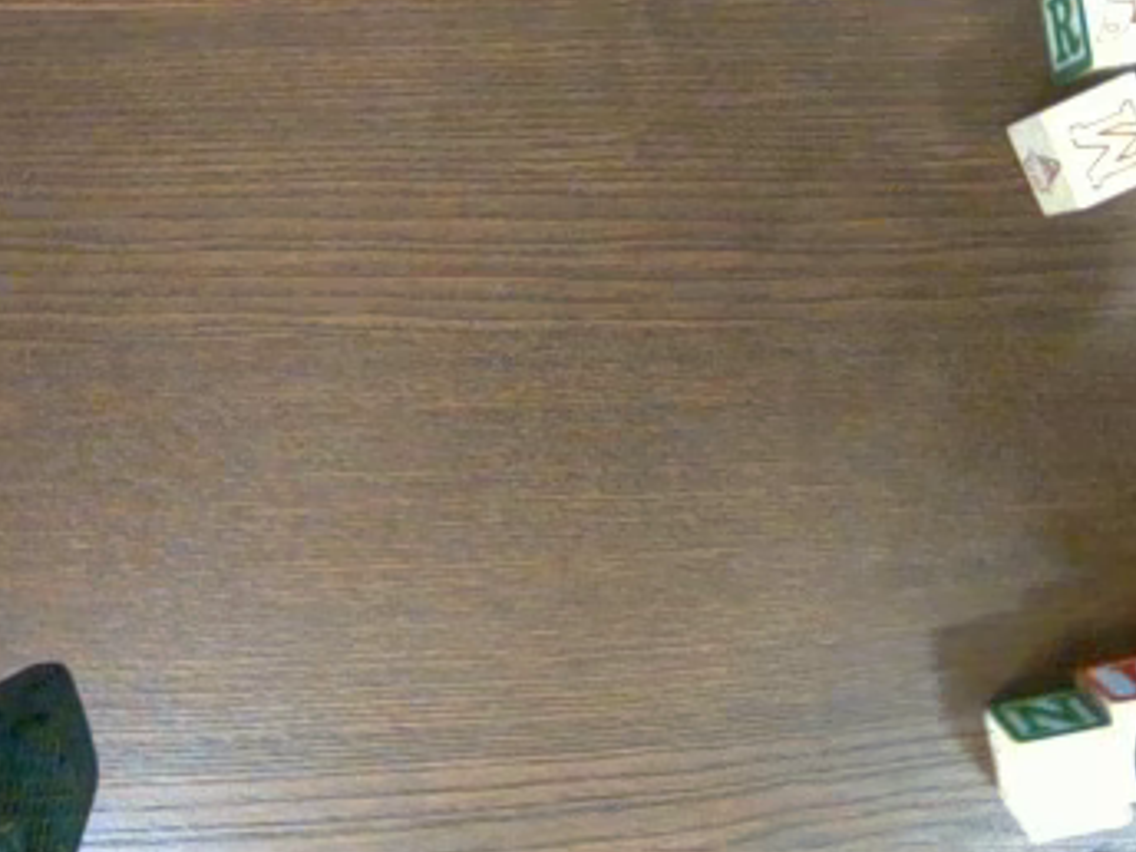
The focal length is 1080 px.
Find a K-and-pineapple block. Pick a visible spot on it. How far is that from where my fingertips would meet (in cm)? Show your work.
Where the fingertips would meet: at (612, 719), depth: about 9.5 cm
K-and-pineapple block: at (1088, 143), depth: about 30.4 cm
Forward = object depth - fingertip depth = 30.4 - 9.5 = 20.9 cm
Right of the fingertips: about 13.3 cm
Down from the fingertips: about -8.9 cm
Straight-line distance = sqrt(forward^2 + right^2 + down^2) = sqrt(20.9^2 + 13.3^2 + (-8.9)^2) = 26.3 cm
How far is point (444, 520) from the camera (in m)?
0.340
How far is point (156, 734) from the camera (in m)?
0.343
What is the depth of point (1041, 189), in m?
0.323
